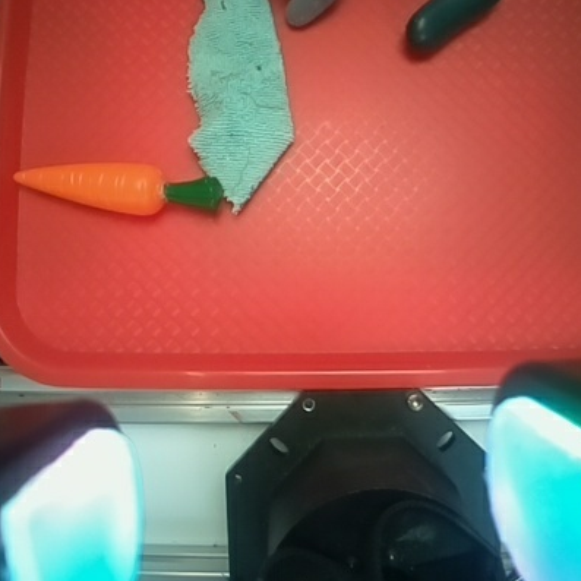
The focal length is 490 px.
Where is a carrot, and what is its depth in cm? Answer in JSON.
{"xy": [94, 186], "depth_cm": 26.3}
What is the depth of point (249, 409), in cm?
27.5
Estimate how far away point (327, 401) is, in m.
0.262
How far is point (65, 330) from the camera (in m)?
0.274
